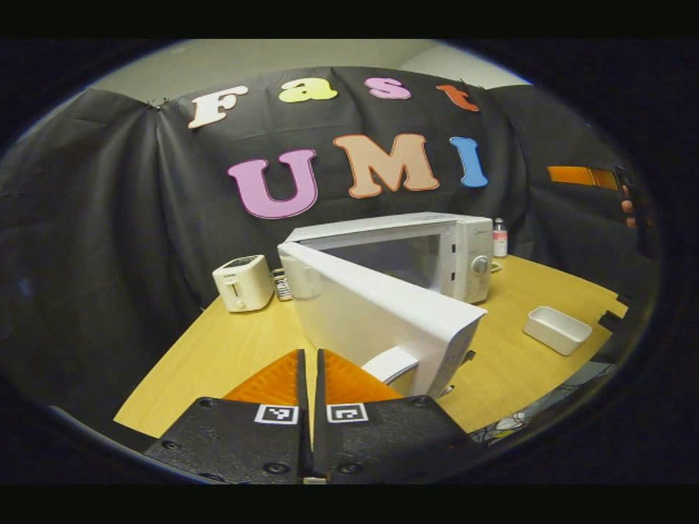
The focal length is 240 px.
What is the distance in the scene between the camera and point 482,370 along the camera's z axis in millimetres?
277

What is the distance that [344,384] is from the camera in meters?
0.100

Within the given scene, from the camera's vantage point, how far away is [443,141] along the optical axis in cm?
74.7

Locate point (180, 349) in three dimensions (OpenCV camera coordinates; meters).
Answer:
(-0.381, 0.234, 0.394)

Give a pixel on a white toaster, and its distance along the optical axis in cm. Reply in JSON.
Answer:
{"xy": [242, 282], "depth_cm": 55.1}

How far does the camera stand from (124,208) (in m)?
0.452

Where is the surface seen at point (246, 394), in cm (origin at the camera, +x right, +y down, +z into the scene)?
(-4.3, 6.8, 8.0)

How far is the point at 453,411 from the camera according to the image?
0.215m

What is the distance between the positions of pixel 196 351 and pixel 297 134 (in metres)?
0.809

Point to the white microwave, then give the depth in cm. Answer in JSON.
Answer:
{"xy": [464, 251], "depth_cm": 42.9}

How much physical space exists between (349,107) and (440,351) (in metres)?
0.885

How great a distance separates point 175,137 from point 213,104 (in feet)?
0.695

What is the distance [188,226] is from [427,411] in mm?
894

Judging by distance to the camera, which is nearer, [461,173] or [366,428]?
[366,428]

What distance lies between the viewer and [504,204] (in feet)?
2.712

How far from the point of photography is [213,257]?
761mm

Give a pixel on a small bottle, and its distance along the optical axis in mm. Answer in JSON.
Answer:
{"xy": [499, 238], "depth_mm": 750}

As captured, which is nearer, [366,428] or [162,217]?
[366,428]

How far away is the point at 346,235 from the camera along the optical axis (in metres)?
0.379

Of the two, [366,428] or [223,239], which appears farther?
[223,239]
